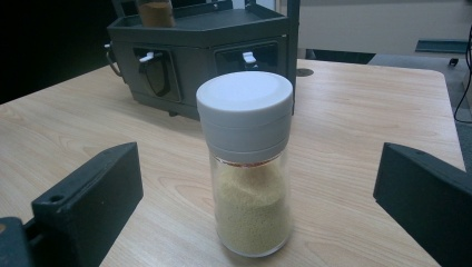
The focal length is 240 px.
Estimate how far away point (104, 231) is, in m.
0.07
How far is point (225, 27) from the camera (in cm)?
32.9
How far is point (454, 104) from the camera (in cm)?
142.7
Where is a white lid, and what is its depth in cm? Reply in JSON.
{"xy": [245, 98], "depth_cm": 15.6}
